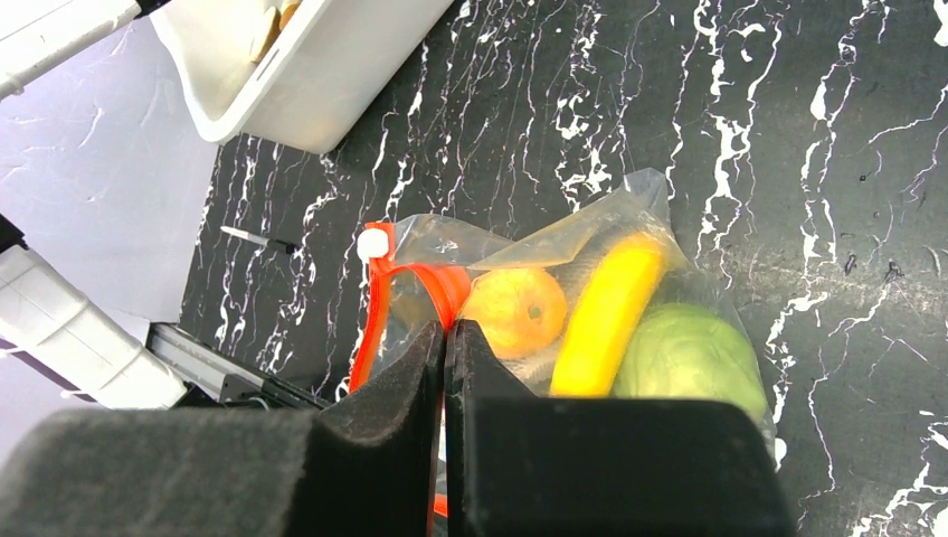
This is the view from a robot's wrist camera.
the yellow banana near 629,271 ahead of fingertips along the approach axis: 95 millimeters
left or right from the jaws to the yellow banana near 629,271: right
